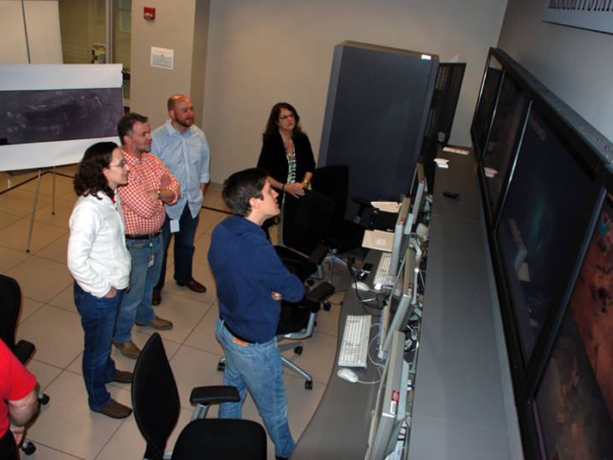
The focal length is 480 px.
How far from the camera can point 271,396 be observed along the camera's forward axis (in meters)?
2.41

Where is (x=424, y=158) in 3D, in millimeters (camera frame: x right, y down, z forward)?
(1108, -672, 4563)

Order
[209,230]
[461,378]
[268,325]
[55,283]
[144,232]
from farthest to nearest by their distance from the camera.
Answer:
[209,230]
[55,283]
[144,232]
[268,325]
[461,378]

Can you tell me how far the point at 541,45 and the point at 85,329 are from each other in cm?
297

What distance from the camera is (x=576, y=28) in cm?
203

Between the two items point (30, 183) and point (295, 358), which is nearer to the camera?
point (295, 358)

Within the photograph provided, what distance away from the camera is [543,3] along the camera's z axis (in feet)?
9.25

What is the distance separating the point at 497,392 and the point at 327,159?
130 inches

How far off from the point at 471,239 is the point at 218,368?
1.88 m

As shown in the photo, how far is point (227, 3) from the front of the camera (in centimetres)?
562

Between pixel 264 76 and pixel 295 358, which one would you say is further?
pixel 264 76

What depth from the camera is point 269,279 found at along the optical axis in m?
2.15

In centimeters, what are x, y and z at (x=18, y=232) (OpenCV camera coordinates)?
(-279, 2, 464)

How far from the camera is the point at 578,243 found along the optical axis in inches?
42.7

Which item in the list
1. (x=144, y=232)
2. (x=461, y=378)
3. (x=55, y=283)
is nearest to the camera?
(x=461, y=378)

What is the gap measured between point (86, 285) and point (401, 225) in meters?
1.71

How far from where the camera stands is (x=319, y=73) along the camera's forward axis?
5.65m

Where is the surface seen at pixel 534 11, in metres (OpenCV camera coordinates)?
(1.46, -1.40, 3.11)

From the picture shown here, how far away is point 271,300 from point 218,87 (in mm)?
4354

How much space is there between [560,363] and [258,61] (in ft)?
17.5

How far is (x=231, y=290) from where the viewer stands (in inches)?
85.8

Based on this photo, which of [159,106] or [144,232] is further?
[159,106]

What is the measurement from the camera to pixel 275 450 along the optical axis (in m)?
2.56
